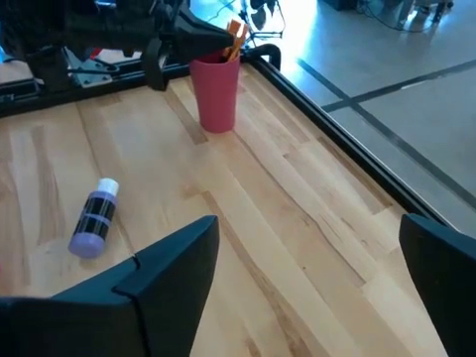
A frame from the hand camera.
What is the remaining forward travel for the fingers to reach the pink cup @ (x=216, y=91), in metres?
About 0.39 m, forward only.
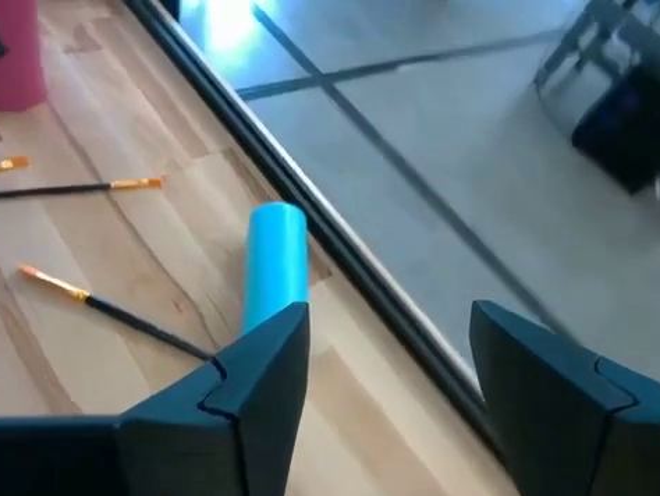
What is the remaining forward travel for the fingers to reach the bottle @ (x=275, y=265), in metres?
About 0.22 m, forward only.
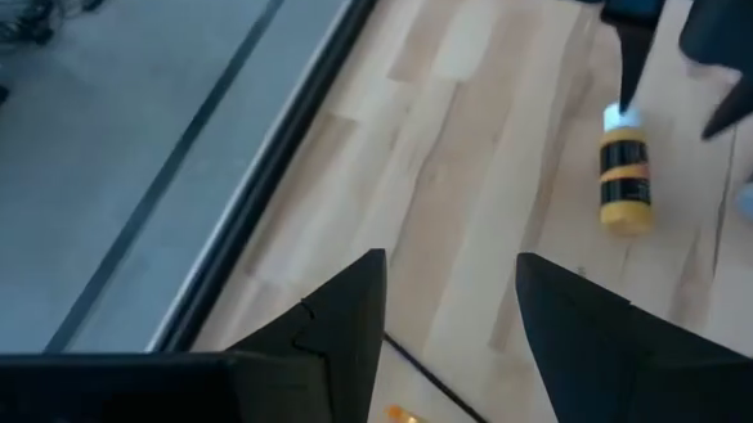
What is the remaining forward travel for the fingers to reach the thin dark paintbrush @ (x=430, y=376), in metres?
About 0.14 m, forward only.
